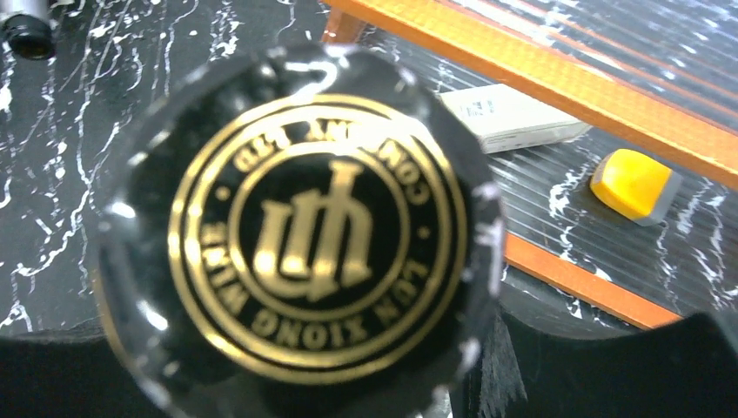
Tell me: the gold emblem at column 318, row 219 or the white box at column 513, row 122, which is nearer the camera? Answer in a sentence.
The closer one is the gold emblem.
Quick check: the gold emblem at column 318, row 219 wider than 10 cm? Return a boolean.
False
